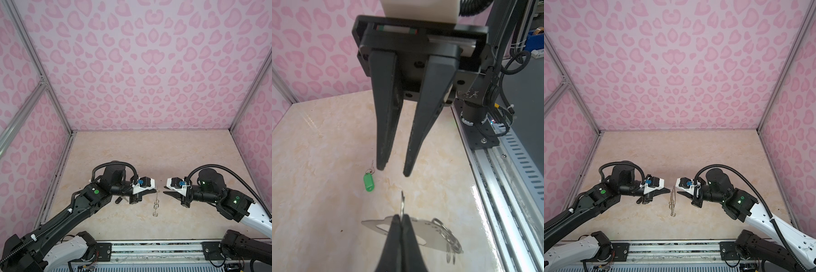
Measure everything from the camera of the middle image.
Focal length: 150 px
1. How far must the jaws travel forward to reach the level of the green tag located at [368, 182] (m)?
0.236
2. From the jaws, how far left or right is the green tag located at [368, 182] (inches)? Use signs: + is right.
-2.9
